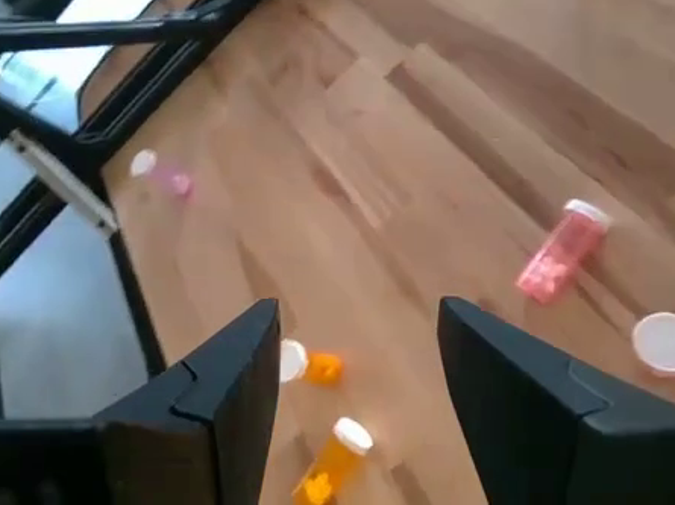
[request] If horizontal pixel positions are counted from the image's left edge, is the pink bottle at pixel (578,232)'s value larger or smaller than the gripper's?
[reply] larger
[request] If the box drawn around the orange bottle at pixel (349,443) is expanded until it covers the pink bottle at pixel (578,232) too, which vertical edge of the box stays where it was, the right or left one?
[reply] left
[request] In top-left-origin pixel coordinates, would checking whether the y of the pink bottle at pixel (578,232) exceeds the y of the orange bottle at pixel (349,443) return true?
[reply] no
